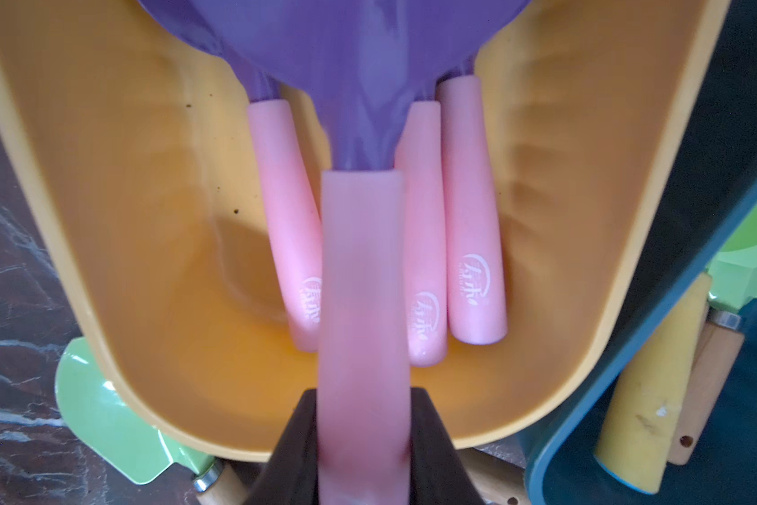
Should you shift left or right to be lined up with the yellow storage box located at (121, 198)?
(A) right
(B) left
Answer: B
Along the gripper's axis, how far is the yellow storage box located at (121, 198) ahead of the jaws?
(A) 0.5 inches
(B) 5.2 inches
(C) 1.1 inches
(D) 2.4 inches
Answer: C
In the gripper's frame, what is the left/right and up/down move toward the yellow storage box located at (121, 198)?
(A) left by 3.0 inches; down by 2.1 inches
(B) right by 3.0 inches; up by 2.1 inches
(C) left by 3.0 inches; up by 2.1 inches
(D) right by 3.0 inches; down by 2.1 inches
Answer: C
